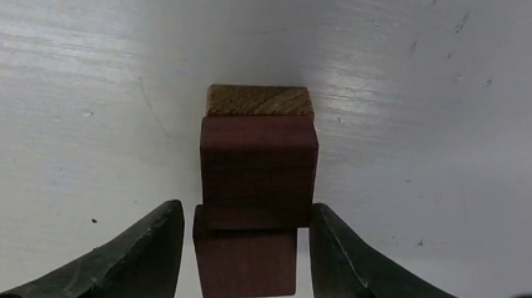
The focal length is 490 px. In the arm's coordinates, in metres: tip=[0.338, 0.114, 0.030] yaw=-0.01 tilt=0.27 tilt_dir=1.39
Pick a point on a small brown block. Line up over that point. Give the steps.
Small brown block: pixel (240, 263)
Spot straight below the gripper: (244, 213)
Offset right in the image ~ -0.002 m
Offset up in the image ~ -0.011 m
Image right, in the arm's axes = (cos(yaw), sin(yaw)) = (cos(-0.01), sin(-0.01)) = (1.000, -0.010)
Image up, in the arm's axes = (-sin(yaw), cos(yaw)) = (0.010, 1.000)
Move = offset right * image right + offset up * image up = -0.002 * (1.000, -0.010) + (-0.011) * (0.010, 1.000) = (-0.002, -0.011) m
Target = tip + move = (0.338, 0.114) + (-0.002, -0.011) = (0.336, 0.103) m
Distance to move = sqrt((-0.002)**2 + (-0.011)**2) = 0.011 m
Lined up already (within 0.02 m)? 0.011 < 0.02, so yes
